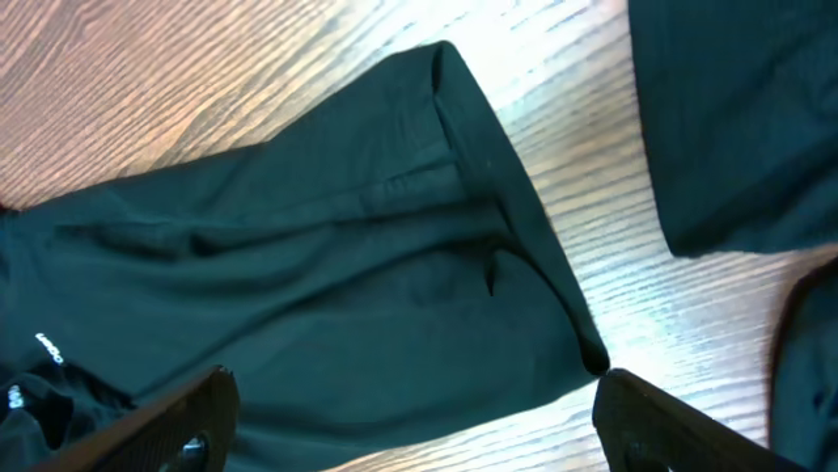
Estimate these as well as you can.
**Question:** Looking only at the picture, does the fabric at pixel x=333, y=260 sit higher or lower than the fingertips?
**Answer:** higher

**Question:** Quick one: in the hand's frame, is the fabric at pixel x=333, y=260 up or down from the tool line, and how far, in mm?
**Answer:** 59 millimetres down

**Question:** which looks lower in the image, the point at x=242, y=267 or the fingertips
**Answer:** the fingertips

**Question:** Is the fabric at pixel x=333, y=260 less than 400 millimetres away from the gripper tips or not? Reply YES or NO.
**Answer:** YES

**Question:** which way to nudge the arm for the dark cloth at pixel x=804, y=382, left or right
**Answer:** right

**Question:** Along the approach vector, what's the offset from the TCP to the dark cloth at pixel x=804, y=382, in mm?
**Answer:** 104 millimetres

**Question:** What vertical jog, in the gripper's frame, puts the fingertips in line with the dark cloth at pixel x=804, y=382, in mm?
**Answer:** 96 millimetres down

